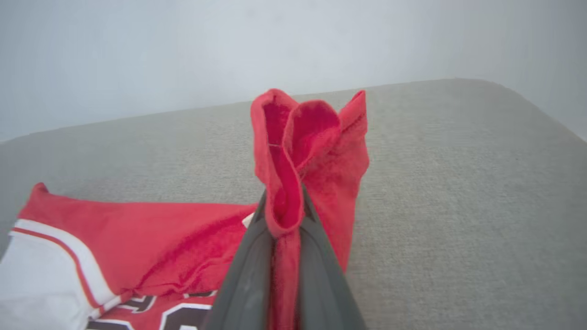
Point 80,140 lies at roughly 37.1 centimeters from the camera.
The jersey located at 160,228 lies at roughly 18.9 centimeters from the camera.
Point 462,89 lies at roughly 32.8 centimeters from the camera.
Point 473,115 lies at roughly 26.8 centimeters from the camera.
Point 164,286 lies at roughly 16.1 centimeters from the camera.
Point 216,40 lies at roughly 45.6 centimeters from the camera.
